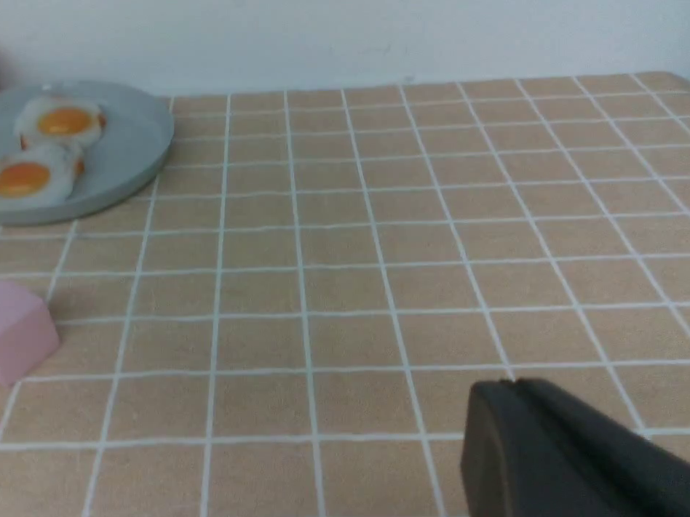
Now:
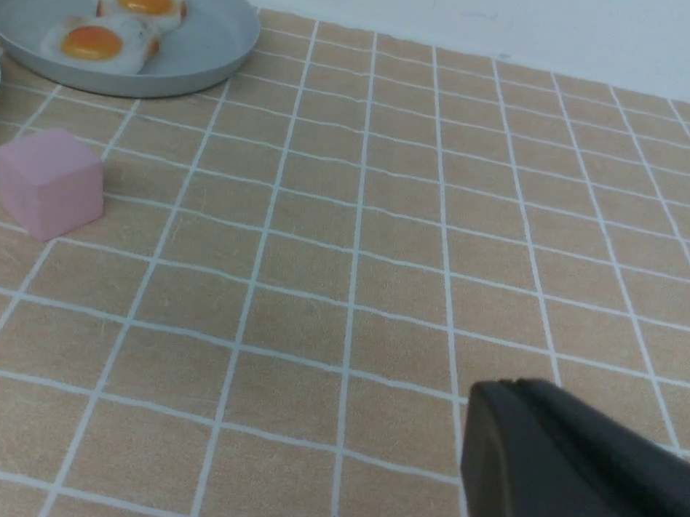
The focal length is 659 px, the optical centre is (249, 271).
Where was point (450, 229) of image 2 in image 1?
[388, 267]
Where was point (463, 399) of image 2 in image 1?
[432, 435]
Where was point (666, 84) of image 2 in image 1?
[567, 65]
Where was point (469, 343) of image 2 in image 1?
[426, 377]
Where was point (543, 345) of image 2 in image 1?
[497, 360]
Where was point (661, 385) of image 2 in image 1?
[616, 369]
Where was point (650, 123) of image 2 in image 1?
[560, 108]
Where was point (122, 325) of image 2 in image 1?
[96, 450]
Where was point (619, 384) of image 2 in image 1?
[575, 378]
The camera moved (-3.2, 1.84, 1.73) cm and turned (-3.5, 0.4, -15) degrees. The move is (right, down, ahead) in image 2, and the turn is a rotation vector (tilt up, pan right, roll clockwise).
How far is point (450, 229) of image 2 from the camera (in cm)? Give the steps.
Same point in image 1: (388, 267)
Lens distortion: small
Without the rotation = (388, 267) rotated by (3.5, -0.4, 15) degrees = (385, 263)
Parallax in x = 385 - 450 = -65 px
Pixels from centre = 385 - 249 = 136 px
Depth = (focal length * move right - pixels from centre * move ahead) / parallax = (659 * (-3.2) - 136 * 1.73) / (-65) = (-2108.8 - 235.28) / (-65) = -2344.08 / (-65) = 36.1 cm
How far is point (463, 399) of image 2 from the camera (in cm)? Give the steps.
Same point in image 1: (432, 435)
Lens distortion: small
Without the rotation = (432, 435) rotated by (3.5, -0.4, 15) degrees = (382, 433)
Parallax in x = 382 - 463 = -81 px
Pixels from centre = 382 - 249 = 133 px
Depth = (focal length * move right - pixels from centre * move ahead) / parallax = (659 * (-3.2) - 133 * 1.73) / (-81) = (-2108.8 - 230.09) / (-81) = -2338.89 / (-81) = 28.9 cm
